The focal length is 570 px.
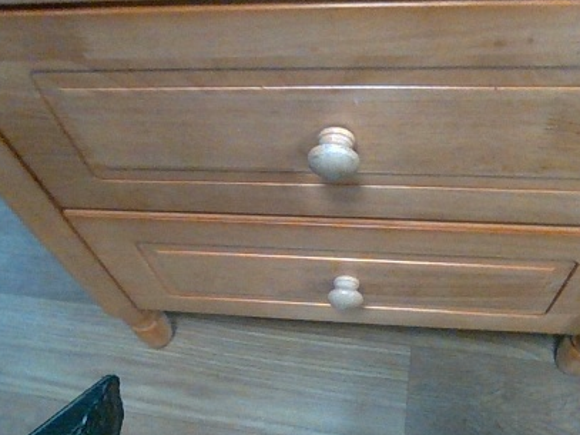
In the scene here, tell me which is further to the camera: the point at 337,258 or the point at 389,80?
the point at 337,258

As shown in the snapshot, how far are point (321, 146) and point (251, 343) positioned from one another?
1.146ft

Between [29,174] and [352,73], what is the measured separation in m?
0.209

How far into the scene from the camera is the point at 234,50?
0.251m

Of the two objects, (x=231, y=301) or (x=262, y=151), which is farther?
(x=231, y=301)

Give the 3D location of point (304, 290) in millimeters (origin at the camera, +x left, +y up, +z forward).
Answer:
(-11, -55, 427)

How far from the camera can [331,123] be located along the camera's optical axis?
27.8 cm

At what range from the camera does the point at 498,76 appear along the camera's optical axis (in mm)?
244

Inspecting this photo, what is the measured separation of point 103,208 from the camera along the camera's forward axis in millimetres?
367

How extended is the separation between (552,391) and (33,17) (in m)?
0.506

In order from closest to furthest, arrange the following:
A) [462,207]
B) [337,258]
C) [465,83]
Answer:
[465,83] < [462,207] < [337,258]

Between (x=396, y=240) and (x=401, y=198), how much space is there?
0.136 ft

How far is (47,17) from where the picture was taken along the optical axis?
0.249m

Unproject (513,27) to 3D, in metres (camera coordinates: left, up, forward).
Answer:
(-0.087, 0.073, 0.224)

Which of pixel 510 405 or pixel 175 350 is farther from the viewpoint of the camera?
pixel 175 350

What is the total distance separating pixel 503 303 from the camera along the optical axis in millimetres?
407

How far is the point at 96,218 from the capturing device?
0.375m

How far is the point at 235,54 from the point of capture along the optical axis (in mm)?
252

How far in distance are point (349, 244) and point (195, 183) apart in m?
0.105

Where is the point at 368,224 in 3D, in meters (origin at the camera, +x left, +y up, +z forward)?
(-0.048, -0.005, 0.345)

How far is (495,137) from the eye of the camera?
0.895ft

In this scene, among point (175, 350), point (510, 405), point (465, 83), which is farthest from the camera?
point (175, 350)

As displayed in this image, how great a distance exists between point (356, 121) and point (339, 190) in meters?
0.055
